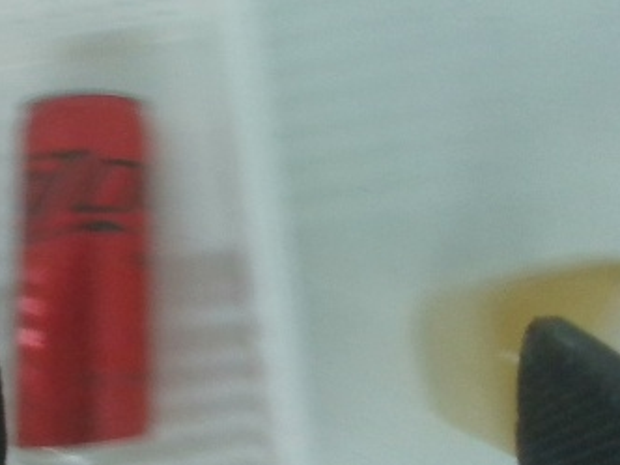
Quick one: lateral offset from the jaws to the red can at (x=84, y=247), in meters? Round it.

0.06 meters to the left

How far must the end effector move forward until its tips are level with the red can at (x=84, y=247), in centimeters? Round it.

around 19 centimeters

